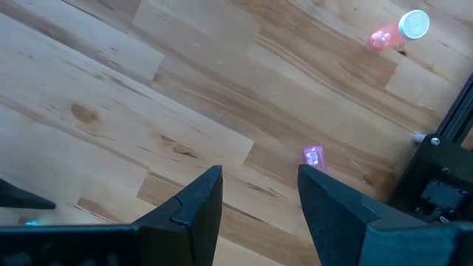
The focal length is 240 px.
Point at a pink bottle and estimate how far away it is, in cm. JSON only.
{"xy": [406, 29], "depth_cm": 22.9}
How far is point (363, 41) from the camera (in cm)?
29.0
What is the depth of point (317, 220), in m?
0.09
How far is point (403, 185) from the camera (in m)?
0.30
